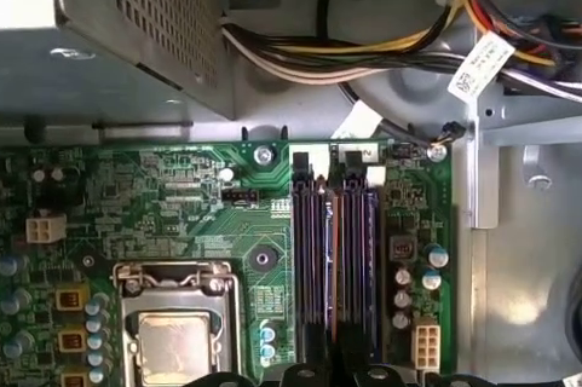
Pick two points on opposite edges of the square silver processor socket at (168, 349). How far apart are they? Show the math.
Physical size ≈ 3.1 cm
Edges: (139, 350), (210, 349)
Size in pixels = √((210 - 139)² + (350 - 349)²) = 71 px
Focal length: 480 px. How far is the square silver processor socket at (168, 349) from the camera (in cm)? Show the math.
Depth = focal length × physical size / size in pixels = 480 × 3.1 / 71 = 21.0 cm
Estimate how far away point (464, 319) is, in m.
0.218
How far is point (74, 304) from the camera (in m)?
0.199
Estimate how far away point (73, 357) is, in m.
0.207
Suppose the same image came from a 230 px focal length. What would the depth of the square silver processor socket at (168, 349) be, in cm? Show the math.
Depth = focal length × physical size / size in pixels = 230 × 3.1 / 71 = 10.0 cm
